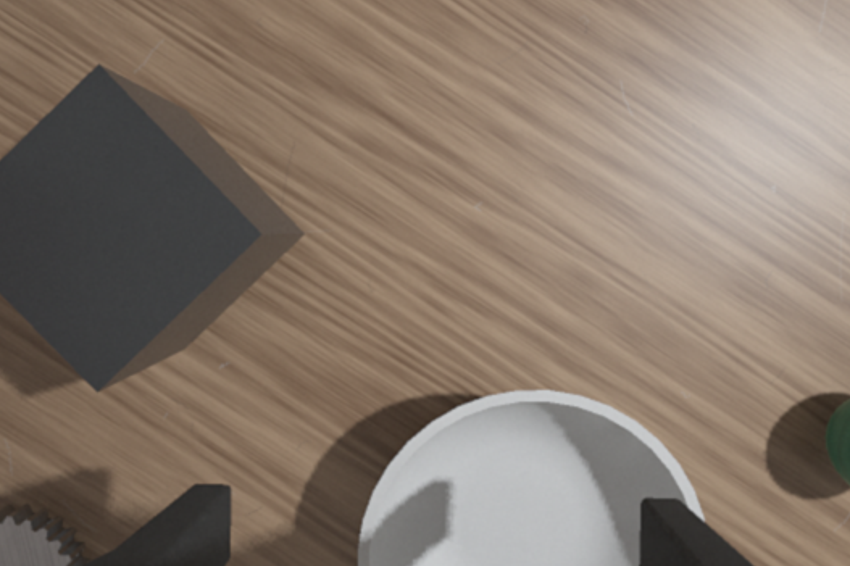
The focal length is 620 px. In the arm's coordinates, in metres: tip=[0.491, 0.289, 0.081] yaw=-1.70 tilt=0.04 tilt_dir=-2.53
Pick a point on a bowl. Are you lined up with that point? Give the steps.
Bowl: at (518, 528)
Where the gripper would land: (430, 451)
Gap right in the image: about 0.029 m
Gap up in the image: about -0.028 m
Image right, in the arm's axes = (cos(yaw), sin(yaw)) = (cos(-1.70), sin(-1.70)) = (-0.129, -0.992)
Image up, in the arm's axes = (-sin(yaw), cos(yaw)) = (0.992, -0.129)
Move = gap right * image right + gap up * image up = 0.029 * (-0.129, -0.992) + (-0.028) * (0.992, -0.129) = (-0.032, -0.025) m
Target = tip + move = (0.491, 0.289) + (-0.032, -0.025) = (0.459, 0.264) m
Distance to move = sqrt((-0.032)^2 + (-0.025)^2) = 0.041 m
Lined up (within 0.02 m)? 0.041 >= 0.02, so no
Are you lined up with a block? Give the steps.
Block: at (118, 228)
Where the gripper would land: (430, 451)
Gap right in the image: about -0.072 m
Gap up in the image: about 0.063 m
Image right, in the arm's axes = (cos(yaw), sin(yaw)) = (cos(-1.70), sin(-1.70)) = (-0.129, -0.992)
Image up, in the arm's axes = (-sin(yaw), cos(yaw)) = (0.992, -0.129)
Move = gap right * image right + gap up * image up = -0.072 * (-0.129, -0.992) + 0.063 * (0.992, -0.129) = (0.072, 0.063) m
Target = tip + move = (0.491, 0.289) + (0.072, 0.063) = (0.563, 0.352) m
Distance to move = sqrt(0.072^2 + 0.063^2) = 0.096 m
Lined up (within 0.02 m)? 0.096 >= 0.02, so no
